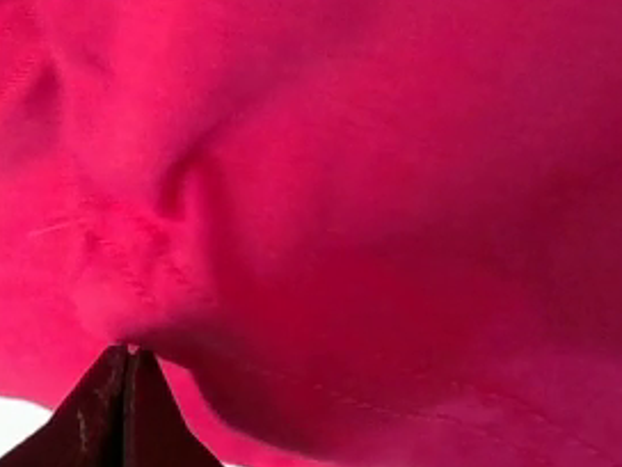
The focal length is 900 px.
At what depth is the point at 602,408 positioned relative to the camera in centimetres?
14.1

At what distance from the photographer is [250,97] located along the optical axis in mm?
127

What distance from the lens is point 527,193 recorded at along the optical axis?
0.124 meters

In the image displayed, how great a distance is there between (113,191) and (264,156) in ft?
0.093

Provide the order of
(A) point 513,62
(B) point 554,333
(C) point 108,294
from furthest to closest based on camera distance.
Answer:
(C) point 108,294 > (B) point 554,333 > (A) point 513,62

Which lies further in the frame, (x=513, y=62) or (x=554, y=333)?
(x=554, y=333)

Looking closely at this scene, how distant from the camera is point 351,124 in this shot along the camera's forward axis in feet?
0.410

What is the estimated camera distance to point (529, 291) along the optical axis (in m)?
0.134

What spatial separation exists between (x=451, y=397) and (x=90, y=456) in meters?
0.071

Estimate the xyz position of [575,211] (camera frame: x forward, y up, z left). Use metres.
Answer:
(0.125, 0.003, -0.034)

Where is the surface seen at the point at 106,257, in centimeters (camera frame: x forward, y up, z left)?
(15.6, -0.4, 3.6)

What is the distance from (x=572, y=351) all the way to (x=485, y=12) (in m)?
0.053

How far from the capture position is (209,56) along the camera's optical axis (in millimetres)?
123

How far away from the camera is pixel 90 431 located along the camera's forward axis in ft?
0.340

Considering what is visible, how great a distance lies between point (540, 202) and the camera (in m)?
0.125

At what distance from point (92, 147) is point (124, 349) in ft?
0.111

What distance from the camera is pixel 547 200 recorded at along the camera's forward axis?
12.4cm

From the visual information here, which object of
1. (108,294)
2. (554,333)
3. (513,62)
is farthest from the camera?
(108,294)

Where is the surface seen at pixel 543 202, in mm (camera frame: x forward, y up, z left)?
(125, 4, -30)

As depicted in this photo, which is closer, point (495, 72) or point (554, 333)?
point (495, 72)
